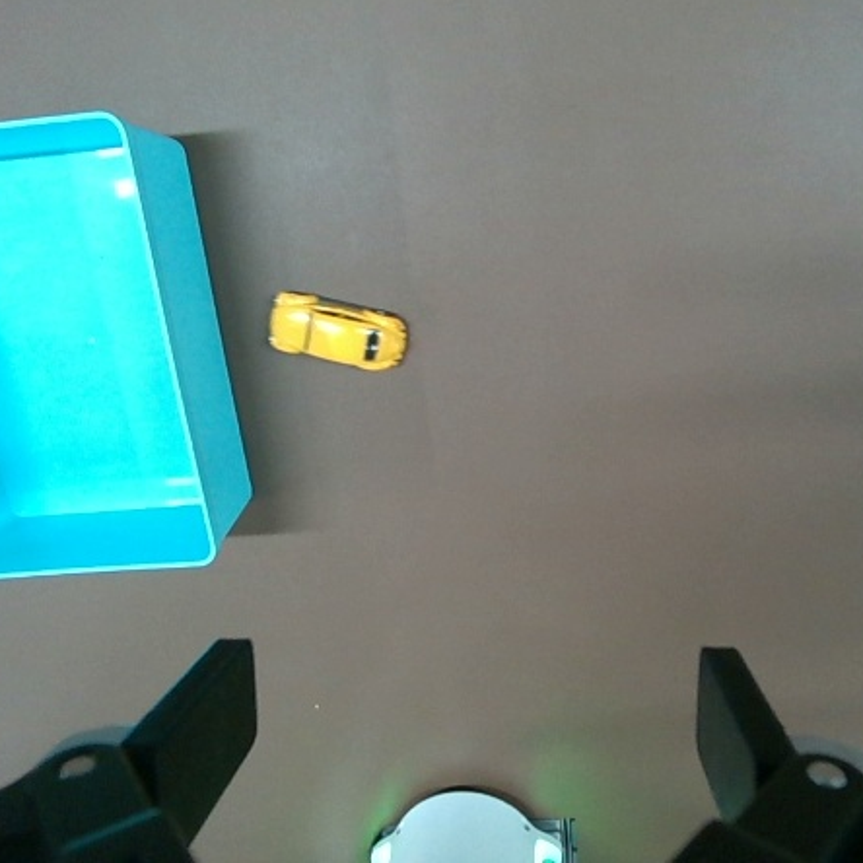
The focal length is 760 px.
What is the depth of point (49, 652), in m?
0.703
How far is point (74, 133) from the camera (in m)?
0.509
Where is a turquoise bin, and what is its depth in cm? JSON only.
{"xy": [72, 444], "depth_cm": 64.7}
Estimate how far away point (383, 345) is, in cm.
59.1
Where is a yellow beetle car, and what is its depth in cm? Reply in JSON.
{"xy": [317, 327], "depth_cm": 58.0}
